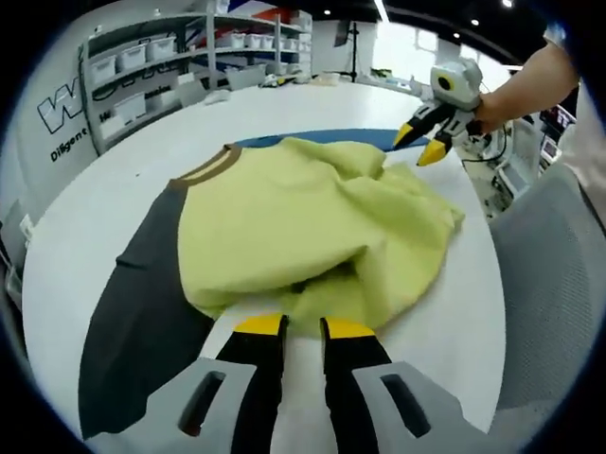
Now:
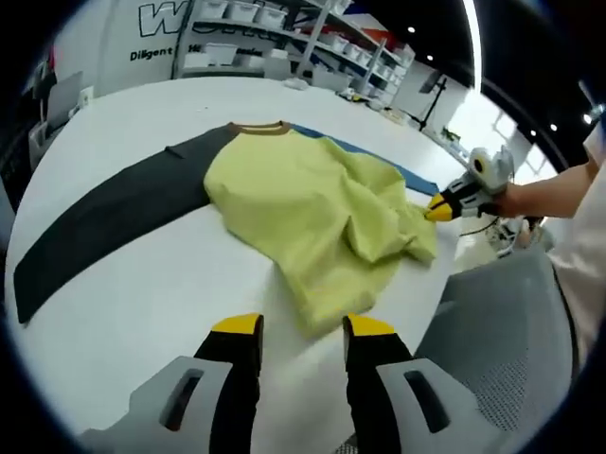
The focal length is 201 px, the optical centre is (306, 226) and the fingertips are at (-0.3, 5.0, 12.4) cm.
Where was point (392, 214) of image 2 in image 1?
[418, 199]
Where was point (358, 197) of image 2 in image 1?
[373, 199]
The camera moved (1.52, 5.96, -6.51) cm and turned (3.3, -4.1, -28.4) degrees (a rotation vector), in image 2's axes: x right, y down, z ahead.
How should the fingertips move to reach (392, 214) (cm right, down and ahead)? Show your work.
In image 1: (418, 199)
Lens distortion: too large to triangulate
Depth by eye ≈ 22.8 cm
Right of the camera ≈ 10.4 cm
Down from the camera ≈ -1.5 cm
From the fingertips = (right, down, depth) - fingertips = (10.4, -1.5, 22.8) - (-0.3, 5.0, 12.4) = (10.7, -6.5, 10.4) cm
Between the fingers? no
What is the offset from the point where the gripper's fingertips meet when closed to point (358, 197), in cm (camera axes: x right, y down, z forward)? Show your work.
In image 1: (373, 199)
Lens distortion: small
Without the rotation = (373, 199) rotated by (-3.3, 4.1, 28.4) degrees = (391, 249)
Disparity in y = 249 - 197 = 52 px
Pixels from centre = 249 - 226 = 23 px
Depth = (focal length · move down - pixels from centre · move ahead) / disparity = (201 · 5.96 - 23 · (-6.51)) / 52 = (1197.96 - (-149.73)) / 52 = 1347.69 / 52 = 25.9 cm
Right of the camera ≈ 6.9 cm
Down from the camera ≈ -3.9 cm
From the fingertips = (right, down, depth) - fingertips = (6.9, -3.9, 25.9) - (-0.3, 5.0, 12.4) = (7.2, -8.9, 13.5) cm
Between the fingers? no
